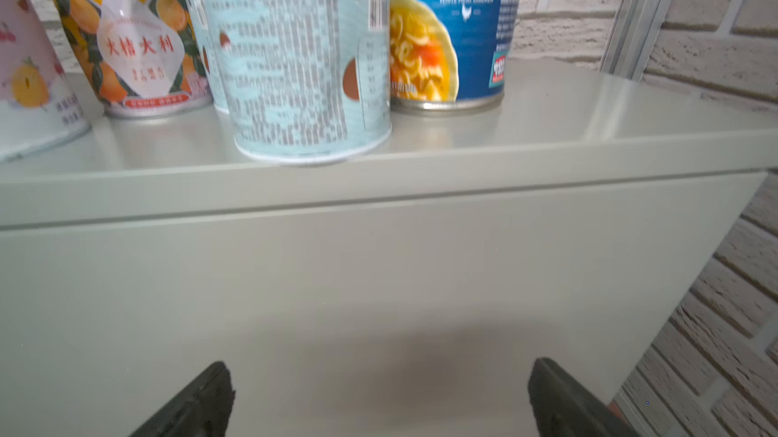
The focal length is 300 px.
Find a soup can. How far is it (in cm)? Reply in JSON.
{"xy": [447, 20], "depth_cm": 13.3}
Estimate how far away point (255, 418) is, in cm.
21.4
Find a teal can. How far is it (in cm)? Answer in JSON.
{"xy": [302, 63], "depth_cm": 10.6}
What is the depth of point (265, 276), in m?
0.149
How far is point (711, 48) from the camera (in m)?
0.301
